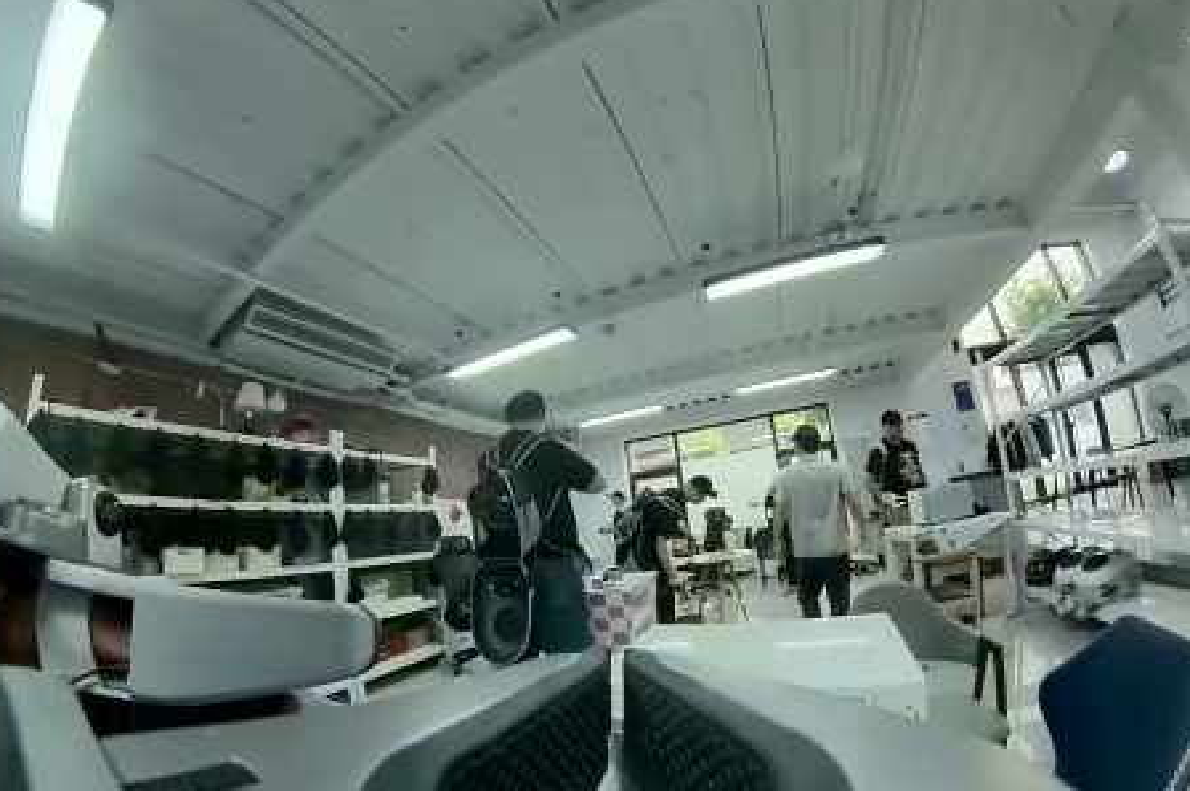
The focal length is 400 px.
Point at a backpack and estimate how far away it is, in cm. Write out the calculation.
Position in the image: (506, 510)
Opposite edges: (506, 463), (506, 558)
Apparent size = 558 - 463 = 95 px
Real size: about 44.1 cm
Depth = focal length * real size / apparent size = 400 * 44.1 / 95 = 185.7 cm
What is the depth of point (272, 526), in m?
2.137
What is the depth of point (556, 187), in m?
1.980
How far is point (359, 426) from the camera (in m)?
3.506
